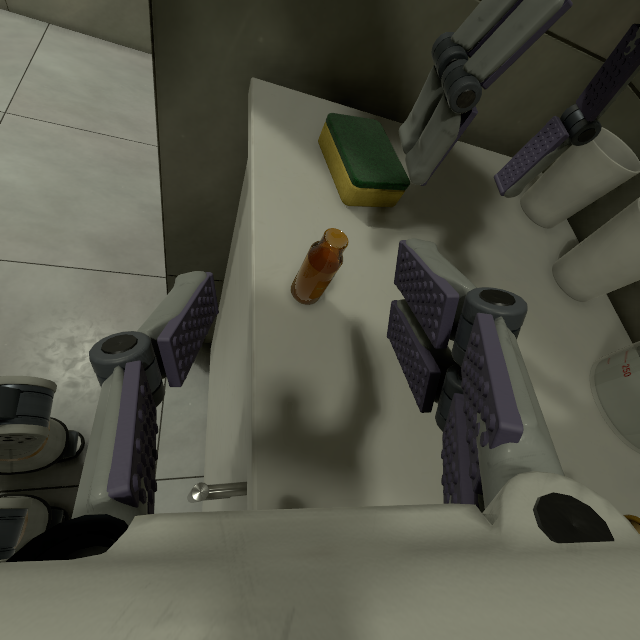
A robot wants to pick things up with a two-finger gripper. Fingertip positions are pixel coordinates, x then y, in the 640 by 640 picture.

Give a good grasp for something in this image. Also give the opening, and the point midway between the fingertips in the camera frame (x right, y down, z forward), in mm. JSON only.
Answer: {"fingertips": [[290, 250], [347, 284]], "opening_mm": 47, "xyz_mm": [0, -37, 244]}

